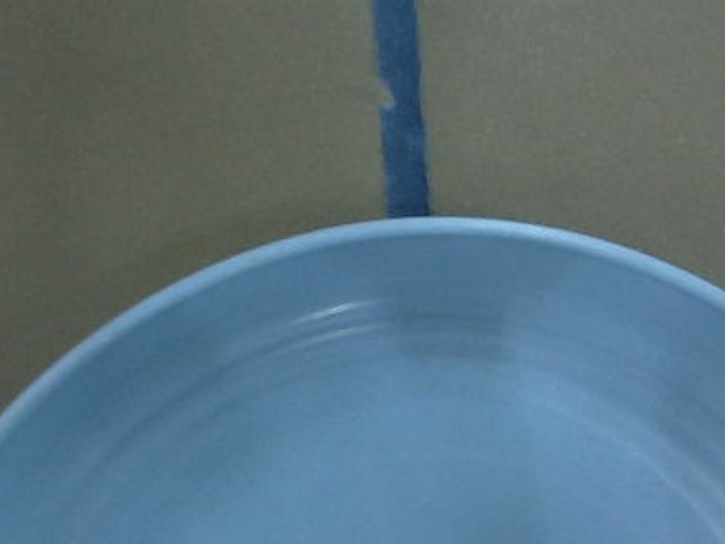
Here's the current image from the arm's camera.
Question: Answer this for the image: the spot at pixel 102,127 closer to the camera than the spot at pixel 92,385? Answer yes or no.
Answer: No

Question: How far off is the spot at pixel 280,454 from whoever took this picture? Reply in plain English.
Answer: Depth: 17.1 centimeters.

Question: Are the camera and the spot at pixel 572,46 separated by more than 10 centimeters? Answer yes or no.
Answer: Yes

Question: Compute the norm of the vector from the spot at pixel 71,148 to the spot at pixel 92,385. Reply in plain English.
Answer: roughly 5.8 centimeters

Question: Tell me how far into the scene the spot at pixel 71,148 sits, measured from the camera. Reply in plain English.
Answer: Around 18.6 centimeters.

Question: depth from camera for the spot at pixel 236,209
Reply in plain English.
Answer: It's 18.4 centimeters away.

